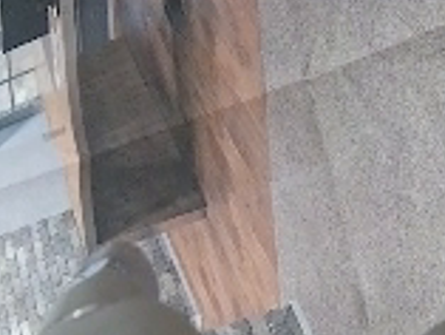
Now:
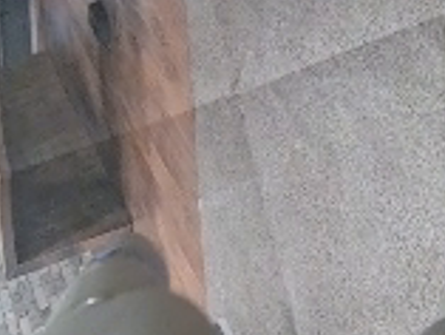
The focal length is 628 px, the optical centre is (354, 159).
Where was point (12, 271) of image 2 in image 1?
[92, 250]
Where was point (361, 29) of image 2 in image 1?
[433, 14]
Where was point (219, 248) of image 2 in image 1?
[291, 231]
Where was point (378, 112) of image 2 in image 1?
out of view
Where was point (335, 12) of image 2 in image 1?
out of view
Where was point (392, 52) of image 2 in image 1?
out of view
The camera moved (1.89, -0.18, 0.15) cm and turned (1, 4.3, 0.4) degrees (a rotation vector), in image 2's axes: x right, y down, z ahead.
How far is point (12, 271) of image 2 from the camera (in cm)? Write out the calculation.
Match in image 1: (92, 250)
Lens distortion: small, but non-square pixels can throw off triangulation
Estimated depth: about 54.4 cm
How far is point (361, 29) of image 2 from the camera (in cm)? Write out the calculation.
Match in image 1: (433, 14)
Lens distortion: small, but non-square pixels can throw off triangulation
Estimated depth: about 52.1 cm
